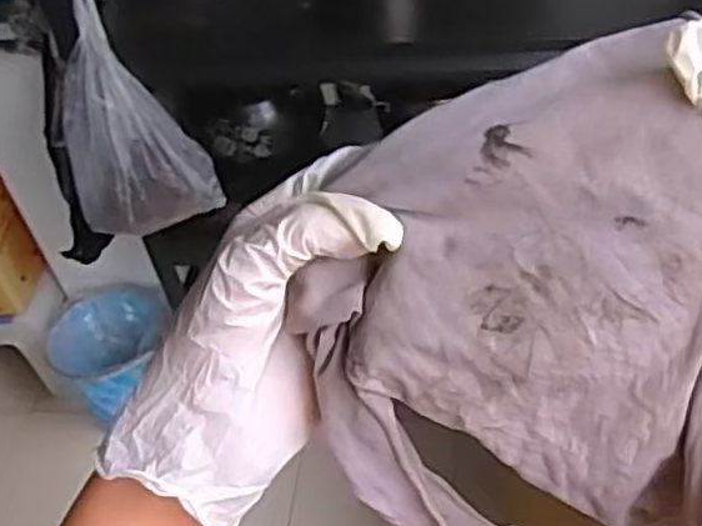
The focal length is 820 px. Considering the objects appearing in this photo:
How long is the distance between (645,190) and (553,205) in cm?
3.1

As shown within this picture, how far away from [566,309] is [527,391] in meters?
0.035

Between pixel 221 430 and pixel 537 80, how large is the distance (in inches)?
6.64

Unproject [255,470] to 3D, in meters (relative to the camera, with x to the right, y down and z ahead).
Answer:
(-0.035, 0.077, 0.302)

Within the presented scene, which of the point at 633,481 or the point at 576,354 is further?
the point at 633,481

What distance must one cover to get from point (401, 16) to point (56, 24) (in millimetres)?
487

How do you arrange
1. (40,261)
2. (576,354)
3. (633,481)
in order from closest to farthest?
(576,354), (633,481), (40,261)

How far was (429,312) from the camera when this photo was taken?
28.1 cm

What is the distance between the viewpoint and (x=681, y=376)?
0.278m

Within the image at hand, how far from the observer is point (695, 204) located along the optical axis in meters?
0.269

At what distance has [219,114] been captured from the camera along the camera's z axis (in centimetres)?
138.8

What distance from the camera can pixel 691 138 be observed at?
275mm

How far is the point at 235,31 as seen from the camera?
136.2 cm

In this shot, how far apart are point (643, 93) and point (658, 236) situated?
52mm

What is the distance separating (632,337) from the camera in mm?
275

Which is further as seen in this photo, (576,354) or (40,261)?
(40,261)

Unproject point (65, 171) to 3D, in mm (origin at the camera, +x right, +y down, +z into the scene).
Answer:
(-404, -128, 1207)

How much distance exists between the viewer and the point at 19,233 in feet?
5.319

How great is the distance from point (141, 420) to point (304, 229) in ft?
0.303

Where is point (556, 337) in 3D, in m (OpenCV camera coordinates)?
(0.071, 0.026, 0.276)

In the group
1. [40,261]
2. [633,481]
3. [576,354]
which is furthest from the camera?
[40,261]

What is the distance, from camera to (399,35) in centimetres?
127.0
